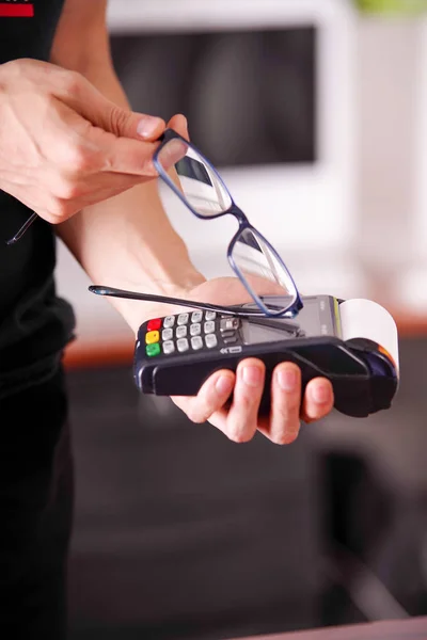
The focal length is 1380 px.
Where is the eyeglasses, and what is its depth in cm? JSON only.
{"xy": [240, 246], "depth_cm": 88.9}
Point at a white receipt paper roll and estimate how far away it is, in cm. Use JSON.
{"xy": [369, 324], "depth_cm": 87.2}
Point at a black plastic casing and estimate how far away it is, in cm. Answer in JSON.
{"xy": [313, 360], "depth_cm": 85.7}
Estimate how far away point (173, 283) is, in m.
0.950
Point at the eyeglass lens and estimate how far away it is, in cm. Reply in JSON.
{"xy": [262, 268], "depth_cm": 90.7}
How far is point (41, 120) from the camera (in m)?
0.798
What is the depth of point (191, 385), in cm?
87.4
